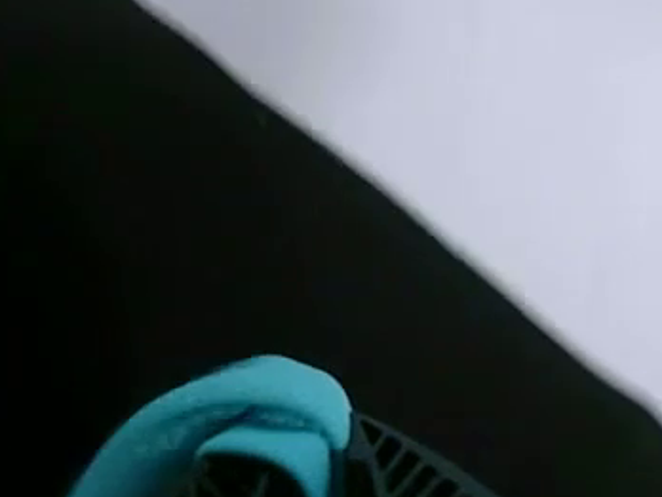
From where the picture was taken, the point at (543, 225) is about 46.1 cm away.
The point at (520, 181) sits 45.3 cm from the camera.
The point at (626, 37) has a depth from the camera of 41.3 cm.
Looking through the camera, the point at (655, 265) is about 46.1 cm away.
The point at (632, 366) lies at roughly 48.8 cm from the camera.
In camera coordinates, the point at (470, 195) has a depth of 45.9 cm.
